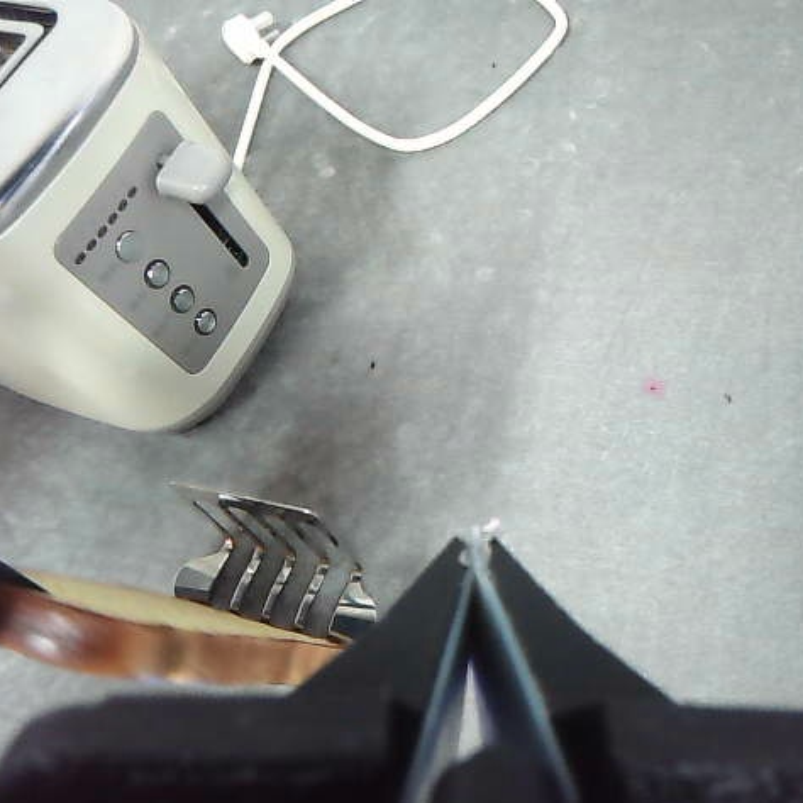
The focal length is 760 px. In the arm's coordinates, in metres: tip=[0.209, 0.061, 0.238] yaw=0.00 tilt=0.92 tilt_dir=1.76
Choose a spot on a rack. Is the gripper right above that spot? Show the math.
Rack: pixel (273, 568)
Where the gripper would land: (605, 728)
Gap right in the picture: about -0.164 m
Gap up in the picture: about 0.078 m
Picture right, in the arm's axes = (cos(yaw), sin(yaw)) = (cos(0.00), sin(0.00)) = (1.000, 0.000)
Picture up, in the arm's axes = (-sin(yaw), cos(yaw)) = (0.000, 1.000)
Move = gap right * picture right + gap up * picture up = -0.164 * (1.000, 0.000) + 0.078 * (0.000, 1.000) = (-0.164, 0.078) m
Goal = tip + move = (0.209, 0.061) + (-0.164, 0.078) = (0.045, 0.139) m
Distance to move = sqrt((-0.164)^2 + 0.078^2) = 0.182 m
Lined up (within 0.02 m)? 0.182 >= 0.02, so no
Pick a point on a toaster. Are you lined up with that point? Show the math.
Toaster: pixel (34, 222)
Where the gripper would land: (605, 728)
Gap right in the picture: about -0.196 m
Gap up in the picture: about 0.166 m
Picture right, in the arm's axes = (cos(yaw), sin(yaw)) = (cos(0.00), sin(0.00)) = (1.000, 0.000)
Picture up, in the arm's axes = (-sin(yaw), cos(yaw)) = (0.000, 1.000)
Move = gap right * picture right + gap up * picture up = -0.196 * (1.000, 0.000) + 0.166 * (0.000, 1.000) = (-0.196, 0.166) m
Goal = tip + move = (0.209, 0.061) + (-0.196, 0.166) = (0.013, 0.227) m
Distance to move = sqrt((-0.196)^2 + 0.166^2) = 0.257 m
Lined up (within 0.02 m)? 0.257 >= 0.02, so no
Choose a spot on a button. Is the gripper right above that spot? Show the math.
Button: pixel (158, 273)
Where the gripper would land: (605, 728)
Gap right in the picture: about -0.186 m
Gap up in the picture: about 0.187 m
Picture right, in the arm's axes = (cos(yaw), sin(yaw)) = (cos(0.00), sin(0.00)) = (1.000, 0.000)
Picture up, in the arm's axes = (-sin(yaw), cos(yaw)) = (0.000, 1.000)
Move = gap right * picture right + gap up * picture up = -0.186 * (1.000, 0.000) + 0.187 * (0.000, 1.000) = (-0.186, 0.187) m
Goal = tip + move = (0.209, 0.061) + (-0.186, 0.187) = (0.023, 0.248) m
Distance to move = sqrt((-0.186)^2 + 0.187^2) = 0.264 m
Lined up (within 0.02 m)? 0.264 >= 0.02, so no
